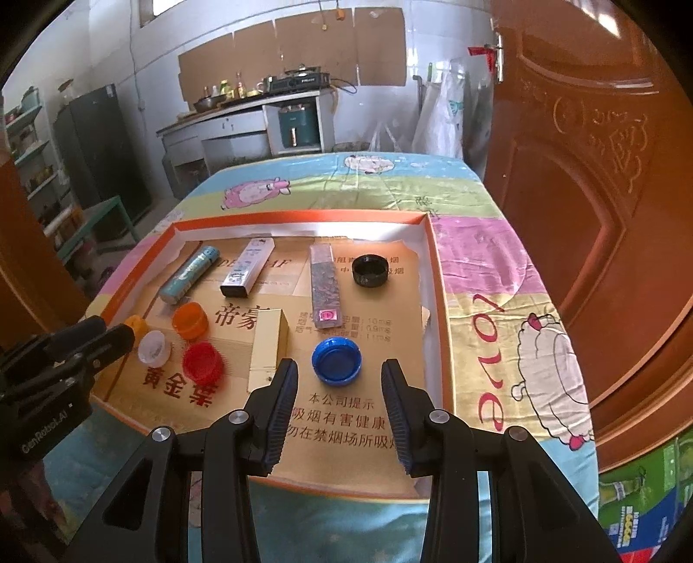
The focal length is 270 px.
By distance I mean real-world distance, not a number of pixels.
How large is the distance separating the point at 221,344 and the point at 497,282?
23.8 centimetres

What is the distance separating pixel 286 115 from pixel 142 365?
1655mm

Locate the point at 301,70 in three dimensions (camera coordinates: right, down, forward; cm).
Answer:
(-22.9, -130.0, 111.2)

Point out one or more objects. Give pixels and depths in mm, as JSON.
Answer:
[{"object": "blue cap", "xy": [337, 360], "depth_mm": 161}]

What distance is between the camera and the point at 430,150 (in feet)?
3.63

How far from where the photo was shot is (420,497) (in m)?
0.11

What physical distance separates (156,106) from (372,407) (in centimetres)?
284.1

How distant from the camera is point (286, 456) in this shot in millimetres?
132

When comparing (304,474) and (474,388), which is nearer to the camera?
(304,474)

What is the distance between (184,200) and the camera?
42.2 centimetres

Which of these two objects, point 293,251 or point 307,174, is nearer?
point 293,251

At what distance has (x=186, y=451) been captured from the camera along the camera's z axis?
0.205 ft

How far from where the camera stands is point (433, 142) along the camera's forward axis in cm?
107.3

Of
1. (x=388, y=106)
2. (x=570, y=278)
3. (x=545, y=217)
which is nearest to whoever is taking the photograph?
(x=570, y=278)

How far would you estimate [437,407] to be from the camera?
0.452ft

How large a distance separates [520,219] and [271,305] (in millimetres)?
725

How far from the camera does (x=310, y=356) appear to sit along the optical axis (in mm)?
176

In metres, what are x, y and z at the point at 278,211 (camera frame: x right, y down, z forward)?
(-0.064, -0.086, 0.257)
